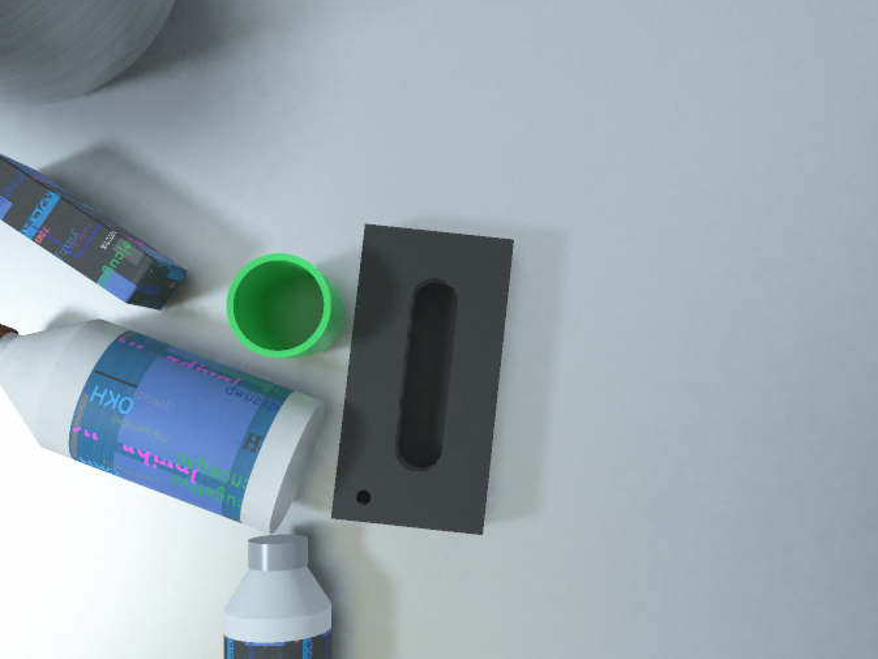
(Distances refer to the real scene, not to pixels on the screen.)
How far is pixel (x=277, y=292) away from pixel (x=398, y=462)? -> 0.114 m
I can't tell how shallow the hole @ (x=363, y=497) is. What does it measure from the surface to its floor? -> 0.010 m
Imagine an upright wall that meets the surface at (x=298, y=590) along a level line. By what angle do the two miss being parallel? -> 39°
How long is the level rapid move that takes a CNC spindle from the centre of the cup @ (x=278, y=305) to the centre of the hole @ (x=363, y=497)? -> 0.101 m
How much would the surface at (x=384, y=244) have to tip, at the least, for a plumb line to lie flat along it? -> 90°
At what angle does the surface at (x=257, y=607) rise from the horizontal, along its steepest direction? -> 35°
